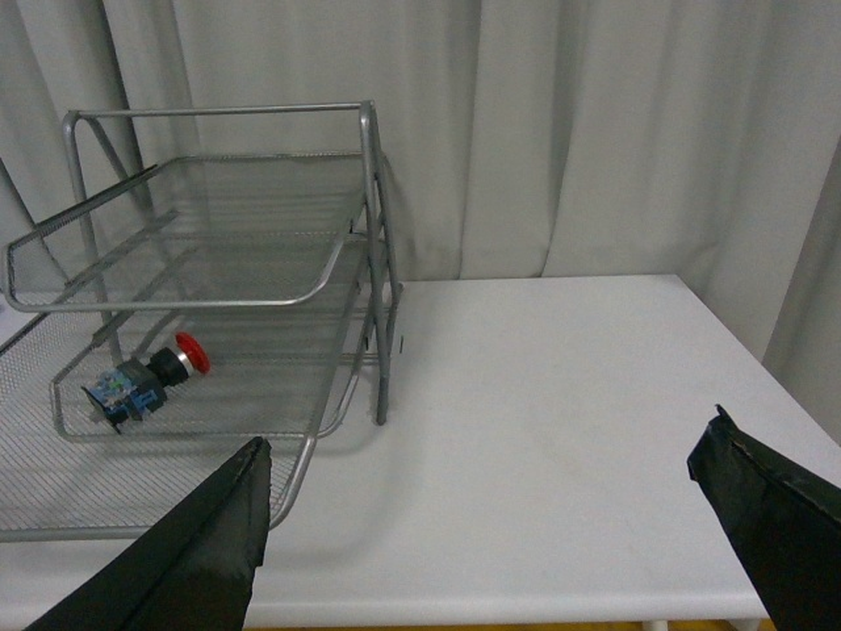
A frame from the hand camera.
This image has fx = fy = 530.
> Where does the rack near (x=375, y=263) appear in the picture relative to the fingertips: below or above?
The rack near (x=375, y=263) appears above the fingertips in the picture.
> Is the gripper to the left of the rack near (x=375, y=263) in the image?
no
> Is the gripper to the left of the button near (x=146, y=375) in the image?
no
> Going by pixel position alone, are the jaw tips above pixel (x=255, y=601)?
Yes.
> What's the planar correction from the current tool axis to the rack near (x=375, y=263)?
The alignment correction needed for the rack near (x=375, y=263) in the end effector's frame is 53 millimetres left and 132 millimetres down.
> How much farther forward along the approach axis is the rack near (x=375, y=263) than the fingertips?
The rack near (x=375, y=263) is 385 millimetres ahead.
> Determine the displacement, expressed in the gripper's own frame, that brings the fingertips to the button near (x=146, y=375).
Move the gripper 206 millimetres left, 151 millimetres down and 228 millimetres forward.
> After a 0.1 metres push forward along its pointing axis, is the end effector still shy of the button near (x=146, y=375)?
yes
